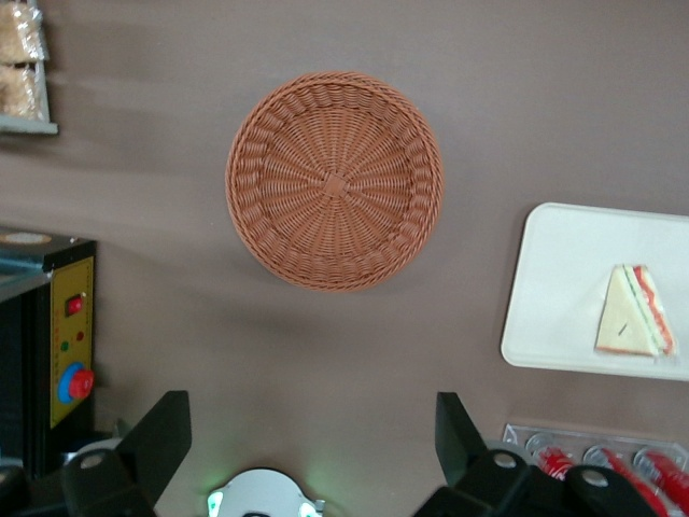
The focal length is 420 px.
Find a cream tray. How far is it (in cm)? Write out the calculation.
Pixel: (560, 280)
Edges: (593, 371), (608, 208)
Apparent size = sqrt((608 - 593)^2 + (371 - 208)^2) = 164 px
Physical size: about 26.9 cm
Distance from the camera = focal length * physical size / apparent size = 420 * 26.9 / 164 = 68.9 cm
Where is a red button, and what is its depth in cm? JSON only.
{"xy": [74, 306], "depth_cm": 59.1}
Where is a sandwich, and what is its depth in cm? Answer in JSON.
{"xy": [635, 326], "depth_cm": 60.3}
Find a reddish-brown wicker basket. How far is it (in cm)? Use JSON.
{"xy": [335, 181], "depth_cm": 60.0}
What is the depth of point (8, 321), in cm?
51.1
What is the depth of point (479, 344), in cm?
67.8
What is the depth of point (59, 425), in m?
0.599
